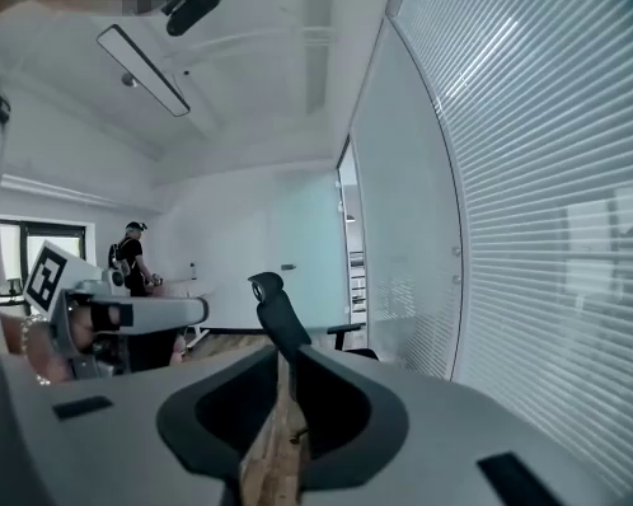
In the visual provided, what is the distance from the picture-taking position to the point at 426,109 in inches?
25.57

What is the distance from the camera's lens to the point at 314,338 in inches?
101.12

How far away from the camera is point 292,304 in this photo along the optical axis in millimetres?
2739

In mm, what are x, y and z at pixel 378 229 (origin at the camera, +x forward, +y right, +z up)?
(1429, 470, 178)

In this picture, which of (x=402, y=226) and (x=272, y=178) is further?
(x=272, y=178)

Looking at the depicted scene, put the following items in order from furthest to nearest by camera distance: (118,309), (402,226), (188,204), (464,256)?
(188,204) → (402,226) → (464,256) → (118,309)

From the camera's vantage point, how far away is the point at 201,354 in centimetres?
209.9

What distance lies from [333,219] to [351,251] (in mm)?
547

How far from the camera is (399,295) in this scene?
1145 millimetres

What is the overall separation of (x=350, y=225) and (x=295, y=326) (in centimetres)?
191.6

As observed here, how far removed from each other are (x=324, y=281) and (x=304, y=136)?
7.344 ft

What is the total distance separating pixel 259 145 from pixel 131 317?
10.377ft

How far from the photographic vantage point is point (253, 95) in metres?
2.185

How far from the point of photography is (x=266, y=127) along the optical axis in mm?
2652

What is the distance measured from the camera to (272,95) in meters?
2.261

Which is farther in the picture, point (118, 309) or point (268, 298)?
point (268, 298)

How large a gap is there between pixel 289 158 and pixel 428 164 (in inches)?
93.86

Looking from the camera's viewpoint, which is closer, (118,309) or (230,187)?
(118,309)

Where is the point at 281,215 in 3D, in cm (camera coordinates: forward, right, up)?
(269.2, -50.1, 54.7)

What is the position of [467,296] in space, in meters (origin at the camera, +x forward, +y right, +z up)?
(0.589, 0.539, -0.153)

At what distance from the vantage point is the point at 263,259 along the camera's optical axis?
2700 millimetres

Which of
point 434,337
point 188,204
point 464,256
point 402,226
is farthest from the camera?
point 188,204

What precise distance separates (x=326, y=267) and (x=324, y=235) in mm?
459
